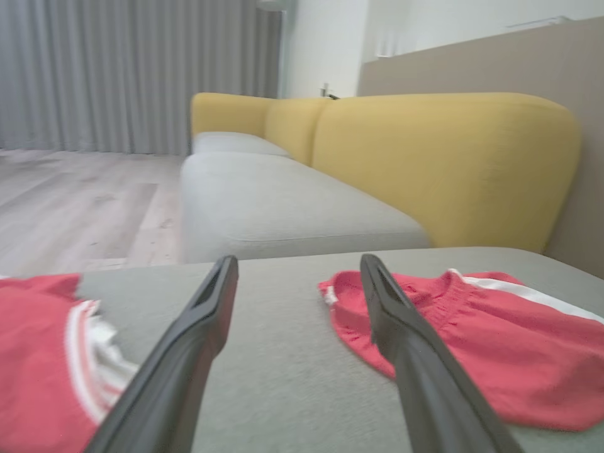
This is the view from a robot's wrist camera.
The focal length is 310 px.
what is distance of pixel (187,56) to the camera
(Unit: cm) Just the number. 316
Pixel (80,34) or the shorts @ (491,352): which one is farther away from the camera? pixel (80,34)
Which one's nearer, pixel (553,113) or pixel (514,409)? pixel (514,409)
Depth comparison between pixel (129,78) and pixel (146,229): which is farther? pixel (129,78)
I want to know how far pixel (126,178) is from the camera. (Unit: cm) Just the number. 225
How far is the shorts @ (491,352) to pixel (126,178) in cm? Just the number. 251
